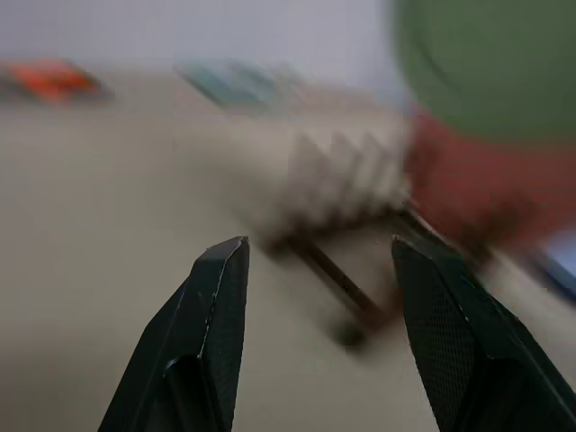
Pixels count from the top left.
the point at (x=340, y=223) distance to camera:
347 mm.
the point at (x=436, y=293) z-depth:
76 mm.
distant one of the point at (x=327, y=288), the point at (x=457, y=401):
The point at (x=327, y=288).
